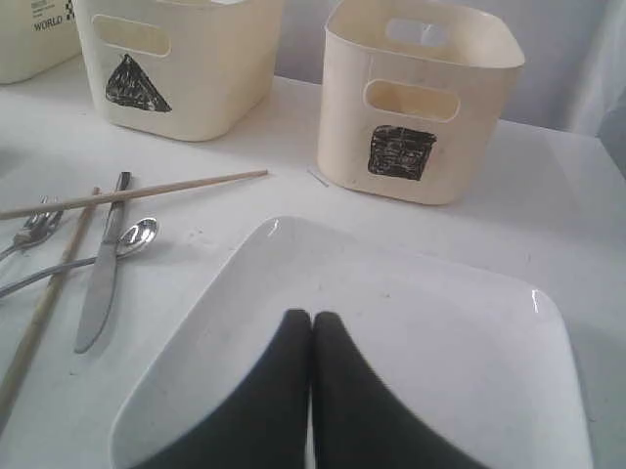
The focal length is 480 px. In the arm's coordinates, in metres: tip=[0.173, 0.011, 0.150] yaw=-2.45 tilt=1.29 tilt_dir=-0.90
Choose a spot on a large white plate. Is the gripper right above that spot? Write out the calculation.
Large white plate: at (411, 342)
Where the gripper would land: below the picture
Error right in the picture: about 0.082 m
Error up in the picture: about 0.137 m
Picture right, in the arm's axes = (cos(yaw), sin(yaw)) = (cos(-2.45), sin(-2.45)) = (-0.770, -0.638)
Picture up, in the arm's axes = (-sin(yaw), cos(yaw)) = (0.638, -0.770)
Move = error right * picture right + error up * picture up = 0.082 * (-0.770, -0.638) + 0.137 * (0.638, -0.770) = (0.024, -0.158) m
Target = tip + move = (0.173, 0.011) + (0.024, -0.158) = (0.197, -0.147) m
Length of the move = sqrt(0.024^2 + (-0.158)^2) = 0.160 m
Lined up (within 0.02 m)? 0.160 >= 0.02, so no
